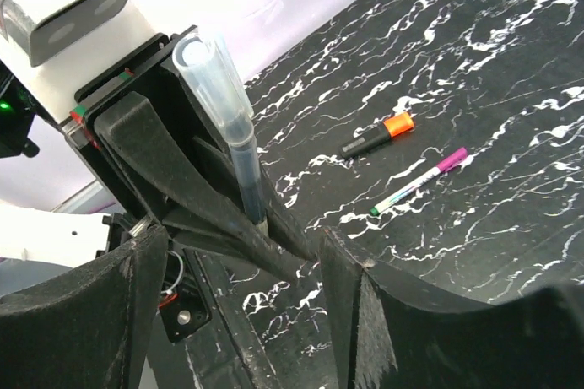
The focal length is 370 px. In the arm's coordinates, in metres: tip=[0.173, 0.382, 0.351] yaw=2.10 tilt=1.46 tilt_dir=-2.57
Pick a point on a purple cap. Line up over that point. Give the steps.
Purple cap: pixel (456, 159)
Spot straight below the gripper: (277, 266)
Error right in the picture ≈ 0.146 m
Error up in the picture ≈ 0.214 m
Picture right, in the arm's axes = (cos(yaw), sin(yaw)) = (cos(2.10), sin(2.10)) = (-0.505, 0.863)
Picture up, in the arm's axes = (-sin(yaw), cos(yaw)) = (-0.863, -0.505)
Move = error right × picture right + error up × picture up = 0.146 × (-0.505, 0.863) + 0.214 × (-0.863, -0.505) = (-0.258, 0.018) m
Goal = tip + move = (0.173, 0.382) + (-0.258, 0.018) = (-0.085, 0.400) m
Length of the move = √((-0.258)² + 0.018²) = 0.259 m
Lined up before moving (within 0.02 m)? 0.259 ≥ 0.02, so no
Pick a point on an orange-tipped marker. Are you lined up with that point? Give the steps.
Orange-tipped marker: pixel (398, 123)
Spot straight below the gripper: (277, 266)
Error right in the picture ≈ 0.092 m
Error up in the picture ≈ 0.289 m
Picture right, in the arm's axes = (cos(yaw), sin(yaw)) = (cos(2.10), sin(2.10)) = (-0.505, 0.863)
Picture up, in the arm's axes = (-sin(yaw), cos(yaw)) = (-0.863, -0.505)
Move = error right × picture right + error up × picture up = 0.092 × (-0.505, 0.863) + 0.289 × (-0.863, -0.505) = (-0.296, -0.067) m
Goal = tip + move = (0.173, 0.382) + (-0.296, -0.067) = (-0.123, 0.315) m
Length of the move = √((-0.296)² + (-0.067)²) = 0.303 m
Lined up (within 0.02 m)? 0.303 ≥ 0.02, so no
